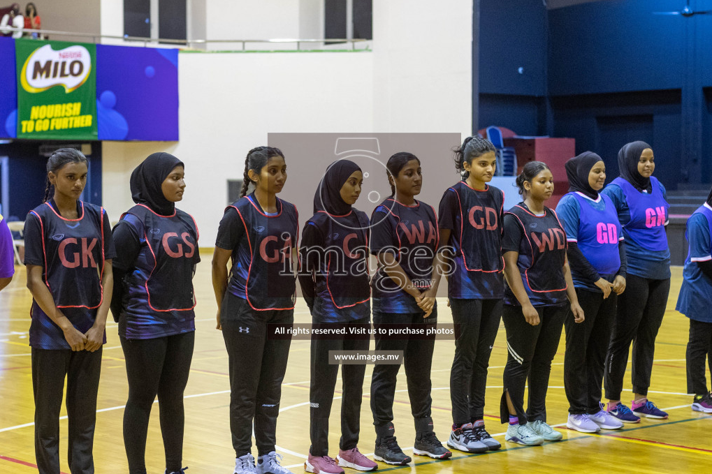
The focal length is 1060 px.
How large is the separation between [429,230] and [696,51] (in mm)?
19159

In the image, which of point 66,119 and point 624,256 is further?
point 66,119

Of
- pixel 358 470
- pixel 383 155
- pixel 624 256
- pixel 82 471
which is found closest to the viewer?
pixel 82 471

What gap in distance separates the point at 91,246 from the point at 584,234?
3372 mm

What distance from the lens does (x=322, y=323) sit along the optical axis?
19.1 ft

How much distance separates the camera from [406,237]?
235 inches

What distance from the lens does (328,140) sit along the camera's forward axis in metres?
25.1

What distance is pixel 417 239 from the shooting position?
236 inches

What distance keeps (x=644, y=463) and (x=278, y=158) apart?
9.11 feet

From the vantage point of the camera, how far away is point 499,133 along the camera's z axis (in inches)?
926

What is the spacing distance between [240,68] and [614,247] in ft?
64.2

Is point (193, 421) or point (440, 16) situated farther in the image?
point (440, 16)

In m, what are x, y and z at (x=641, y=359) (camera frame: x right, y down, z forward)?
(2.02, 0.86, 7.45)

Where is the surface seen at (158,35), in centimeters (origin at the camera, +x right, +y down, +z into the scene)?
(-489, -501, 2636)

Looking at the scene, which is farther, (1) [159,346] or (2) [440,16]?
(2) [440,16]

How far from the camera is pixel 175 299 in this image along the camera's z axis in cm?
523

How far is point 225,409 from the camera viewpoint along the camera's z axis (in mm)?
7928

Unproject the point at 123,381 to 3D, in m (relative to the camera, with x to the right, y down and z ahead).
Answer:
(-2.02, 1.26, 9.21)

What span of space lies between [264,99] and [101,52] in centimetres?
400

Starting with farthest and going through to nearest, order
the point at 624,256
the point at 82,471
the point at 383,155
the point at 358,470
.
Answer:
the point at 383,155 → the point at 624,256 → the point at 358,470 → the point at 82,471

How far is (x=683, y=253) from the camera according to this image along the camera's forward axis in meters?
21.4

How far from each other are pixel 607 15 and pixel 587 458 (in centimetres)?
2018

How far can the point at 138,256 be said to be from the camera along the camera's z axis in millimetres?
5211
